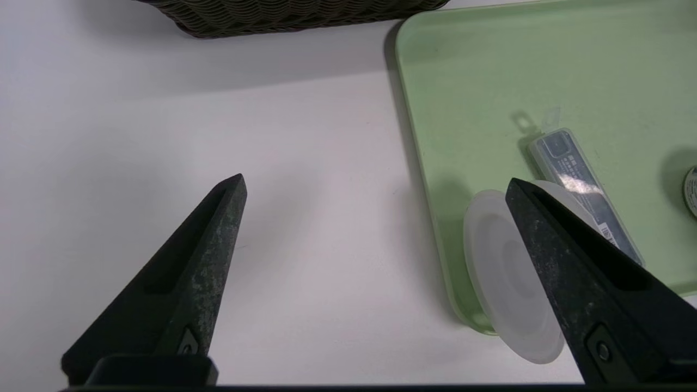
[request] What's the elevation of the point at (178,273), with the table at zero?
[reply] ~18.8 cm
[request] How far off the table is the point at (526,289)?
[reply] ~6.0 cm
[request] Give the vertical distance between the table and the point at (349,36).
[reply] ~0.0 cm
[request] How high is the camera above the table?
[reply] ~26.9 cm
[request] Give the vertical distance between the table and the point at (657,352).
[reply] ~20.7 cm
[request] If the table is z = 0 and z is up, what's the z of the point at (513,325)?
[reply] ~4.5 cm
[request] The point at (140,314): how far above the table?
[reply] ~19.5 cm
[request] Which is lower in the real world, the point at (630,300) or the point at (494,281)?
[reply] the point at (494,281)
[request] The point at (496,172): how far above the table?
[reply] ~0.0 cm
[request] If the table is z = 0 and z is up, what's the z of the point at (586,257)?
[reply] ~19.0 cm
